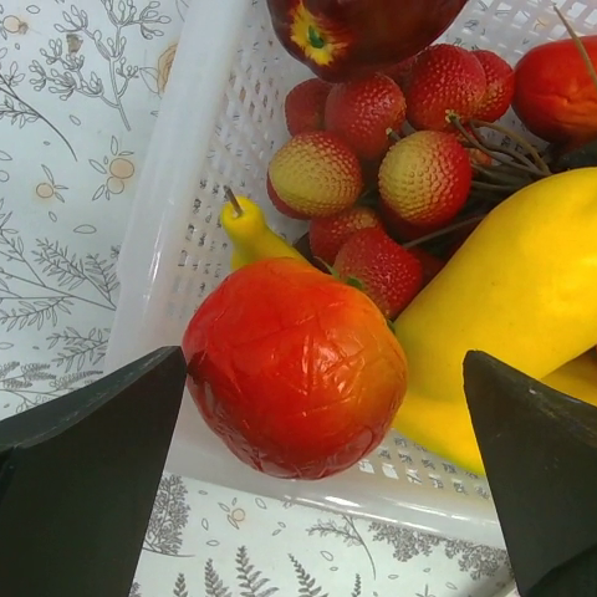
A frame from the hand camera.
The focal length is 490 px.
Input: how much further does the gripper need to advance to be level with the white slotted plastic basket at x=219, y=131
Output: 8.5 centimetres.
Input: What left-right shift would put the TCP in line with the white slotted plastic basket?
Output: Left 4.0 centimetres.
